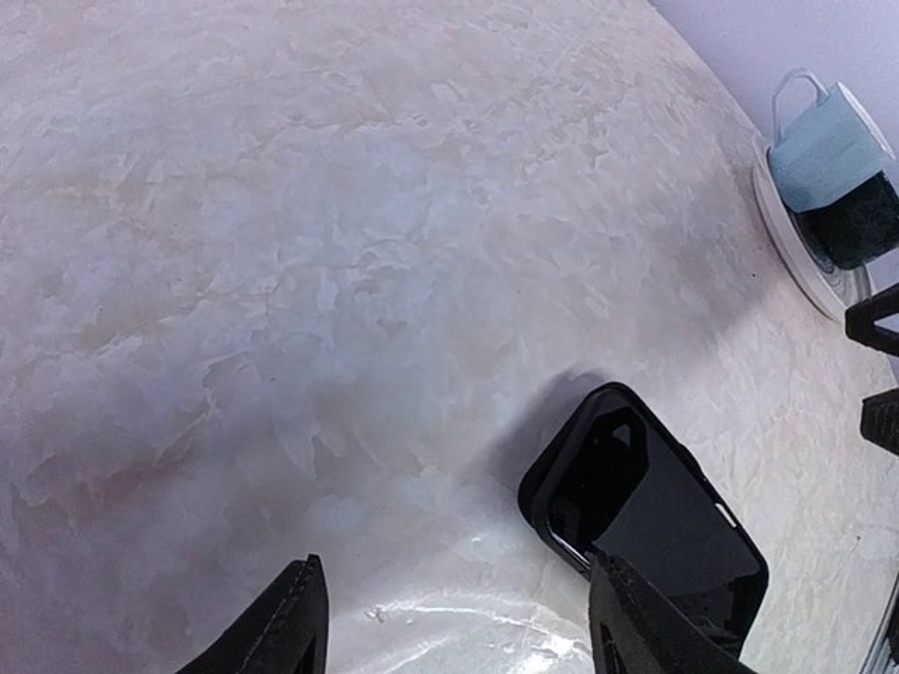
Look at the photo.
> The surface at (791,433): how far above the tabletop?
approx. 0.0 inches
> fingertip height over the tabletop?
approx. 2.7 inches
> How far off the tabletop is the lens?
approx. 6.6 inches
